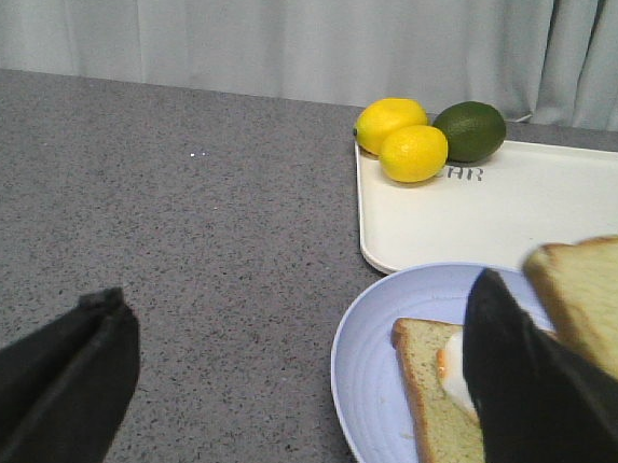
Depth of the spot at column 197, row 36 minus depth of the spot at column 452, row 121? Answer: About 3.9 inches.
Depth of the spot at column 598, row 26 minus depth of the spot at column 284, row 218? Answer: About 6.5 inches.
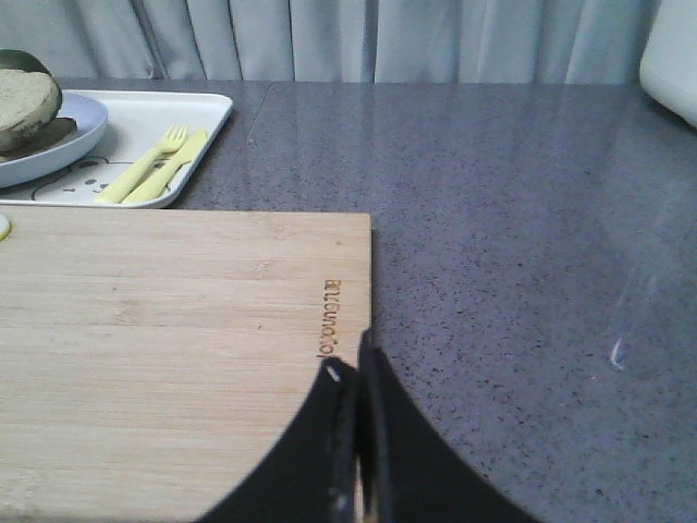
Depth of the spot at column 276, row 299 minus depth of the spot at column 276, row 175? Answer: About -6.8 inches.
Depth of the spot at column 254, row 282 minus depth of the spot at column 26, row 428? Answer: About 3.5 inches.
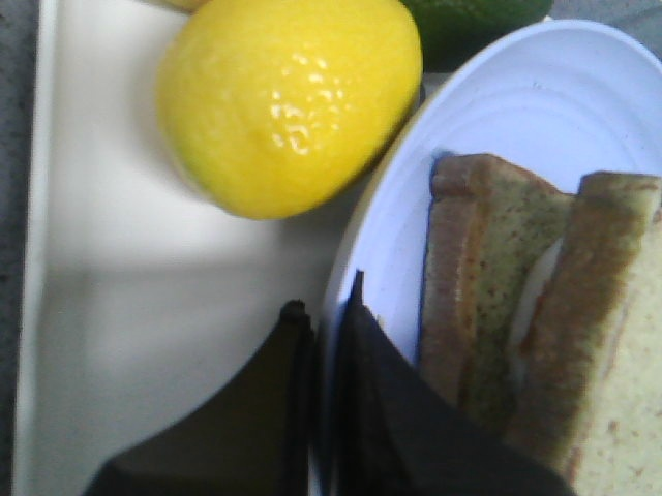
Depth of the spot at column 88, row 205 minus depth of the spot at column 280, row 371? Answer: About 1.5 inches.
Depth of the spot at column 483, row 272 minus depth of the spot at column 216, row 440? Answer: About 3.4 inches.
